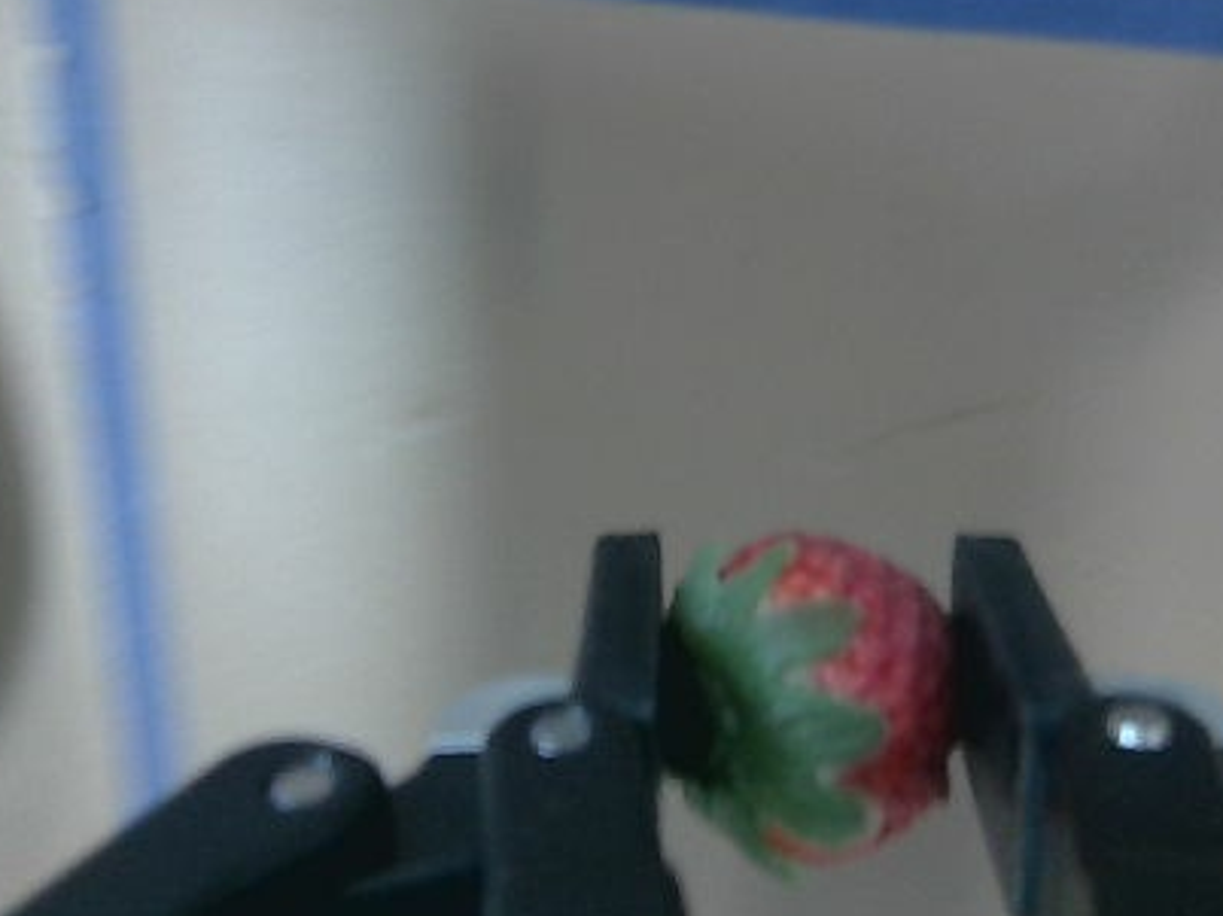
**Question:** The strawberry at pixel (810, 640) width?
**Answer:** 0.9 inches

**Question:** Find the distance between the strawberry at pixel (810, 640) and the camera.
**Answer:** 5.1 inches

